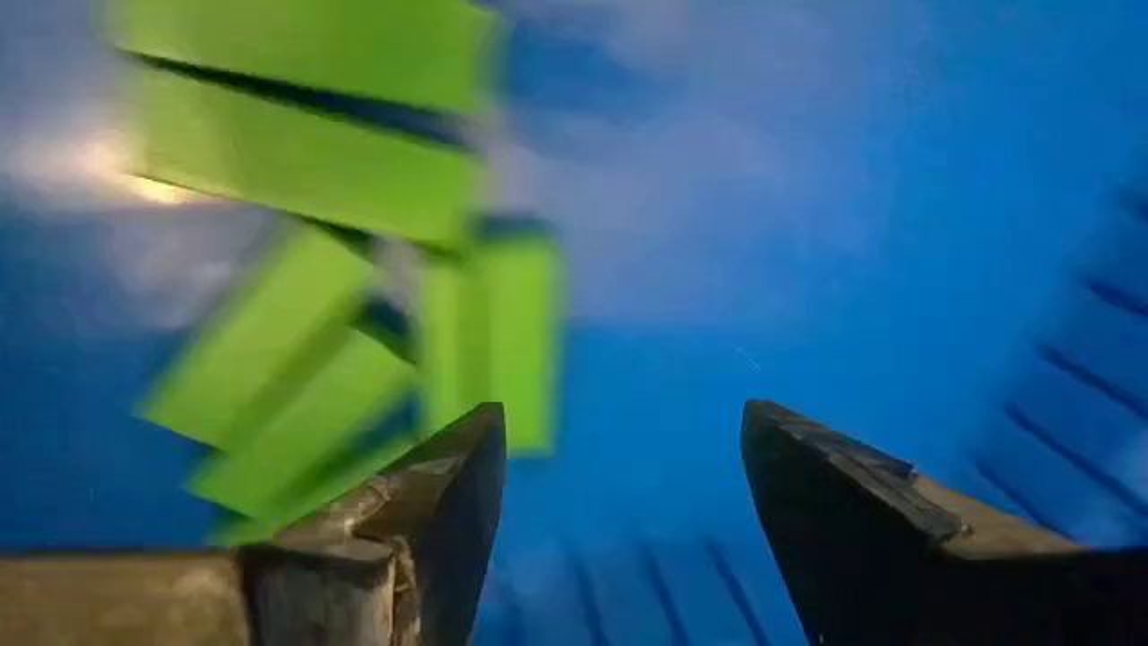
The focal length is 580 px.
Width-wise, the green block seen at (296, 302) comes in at 1.0 in.
